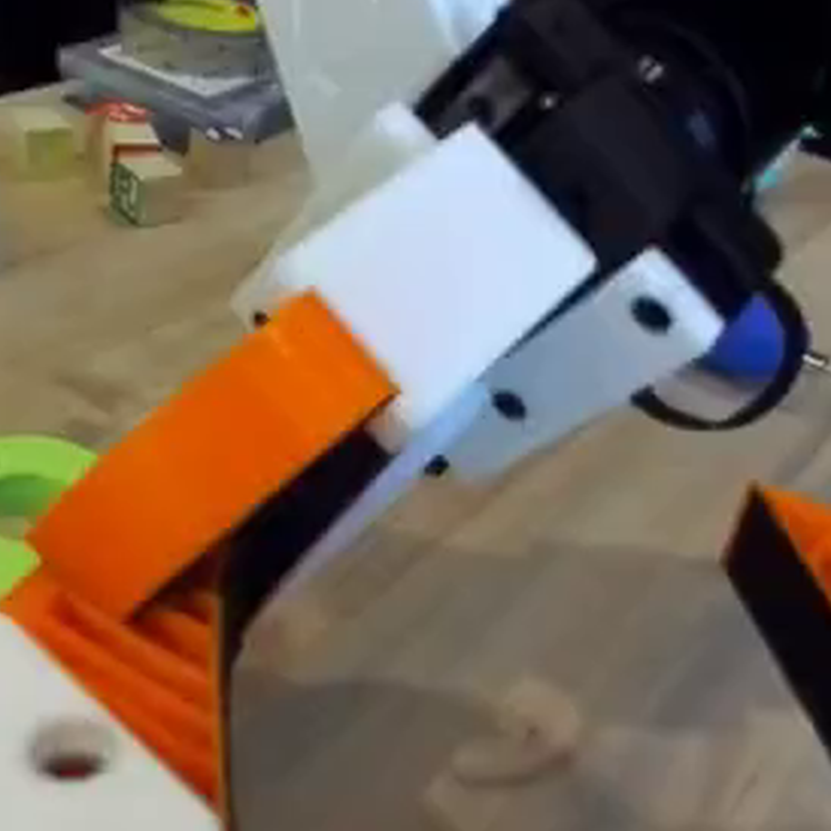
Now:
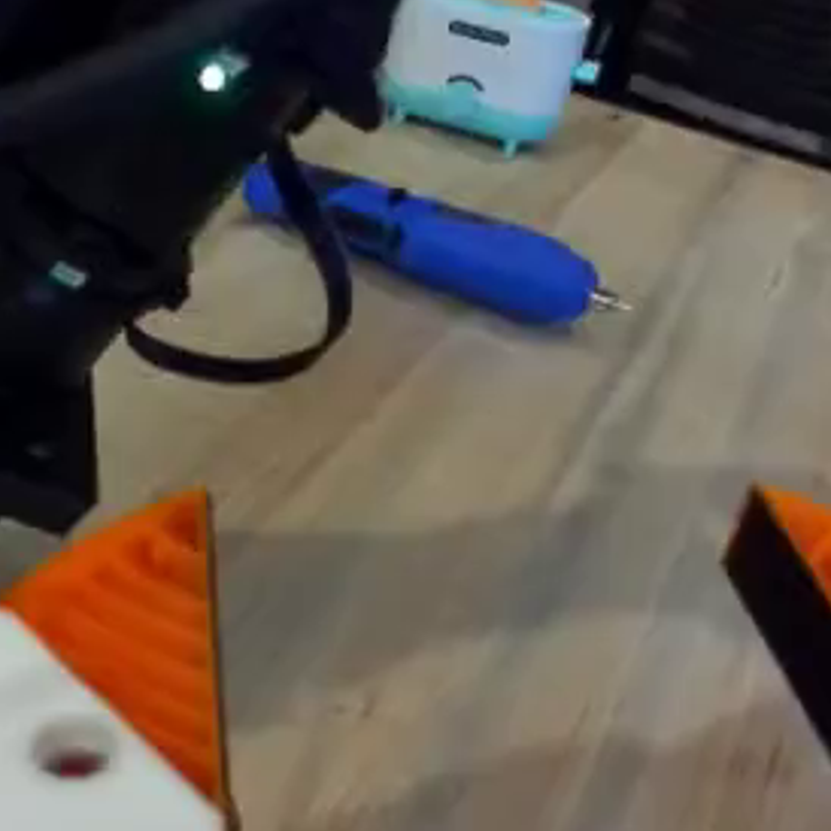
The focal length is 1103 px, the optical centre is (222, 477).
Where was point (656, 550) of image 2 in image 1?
out of view
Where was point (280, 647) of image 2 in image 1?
[445, 664]
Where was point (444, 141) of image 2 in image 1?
hidden
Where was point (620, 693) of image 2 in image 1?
[794, 761]
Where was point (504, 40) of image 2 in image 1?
hidden
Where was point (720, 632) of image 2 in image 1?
out of view
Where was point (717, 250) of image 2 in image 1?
out of view
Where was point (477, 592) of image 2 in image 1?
[652, 640]
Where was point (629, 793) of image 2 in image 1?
out of view
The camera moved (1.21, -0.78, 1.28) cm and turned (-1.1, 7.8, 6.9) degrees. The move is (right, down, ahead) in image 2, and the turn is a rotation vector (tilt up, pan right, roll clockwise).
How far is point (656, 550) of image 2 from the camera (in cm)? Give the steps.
Same point in image 1: out of view, so can't triangulate
Depth: about 45.8 cm
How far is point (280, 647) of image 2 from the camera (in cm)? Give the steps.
Same point in image 1: (445, 664)
Lens distortion: small
Corrected for the turn = (445, 664) rotated by (1.1, -7.8, -6.9) degrees = (311, 620)
Parallax in x = 311 - 280 = 31 px
Pixels from centre = 311 - 222 = 89 px
Depth = (focal length * move right - pixels from centre * move ahead) / parallax = (1103 * 1.21 - 89 * 1.28) / 31 = (1334.63 - 113.92) / 31 = 1220.71 / 31 = 39.4 cm
